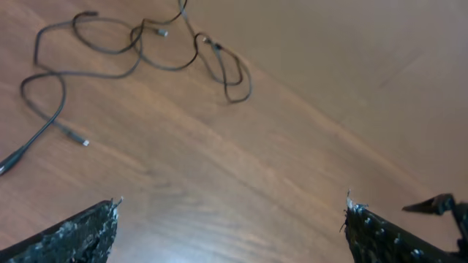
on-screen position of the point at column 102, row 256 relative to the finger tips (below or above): below
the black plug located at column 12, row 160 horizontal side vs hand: left
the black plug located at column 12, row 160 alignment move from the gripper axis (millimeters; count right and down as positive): (-291, 97)
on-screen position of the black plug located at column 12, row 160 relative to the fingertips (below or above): above
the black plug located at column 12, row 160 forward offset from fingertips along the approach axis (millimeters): 189
